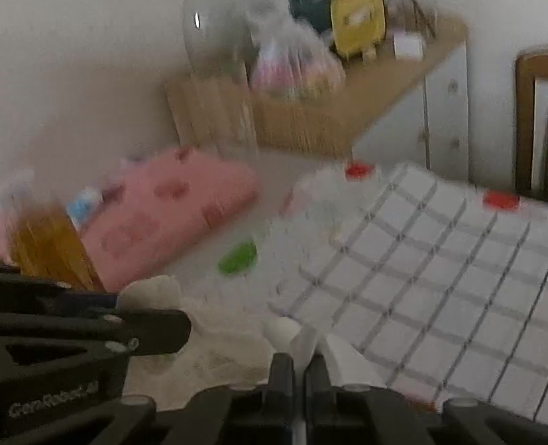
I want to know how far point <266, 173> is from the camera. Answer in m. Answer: ~0.657 m
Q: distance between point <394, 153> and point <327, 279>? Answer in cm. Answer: ~40.1 cm
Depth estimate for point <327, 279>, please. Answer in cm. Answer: ~45.8 cm
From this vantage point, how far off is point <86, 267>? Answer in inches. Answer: ~16.3 in
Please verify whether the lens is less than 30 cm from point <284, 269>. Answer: Nope
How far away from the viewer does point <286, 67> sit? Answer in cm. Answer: ~73.5 cm
